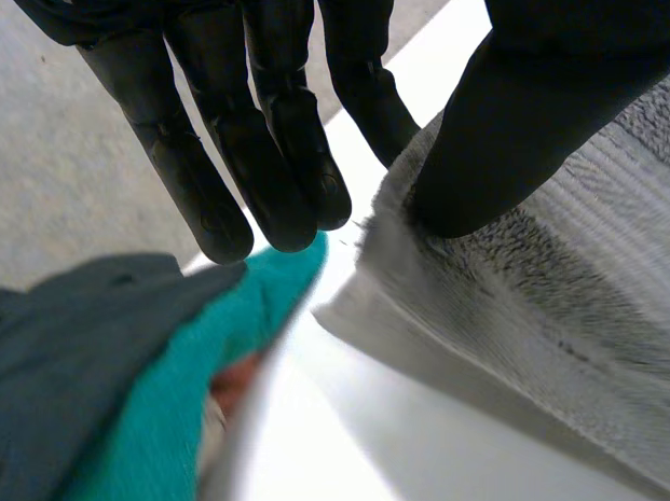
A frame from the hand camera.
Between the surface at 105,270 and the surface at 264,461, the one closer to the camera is the surface at 264,461.
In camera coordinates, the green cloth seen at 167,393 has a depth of 24.6 centimeters.
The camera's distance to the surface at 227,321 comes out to 29.5 centimeters.
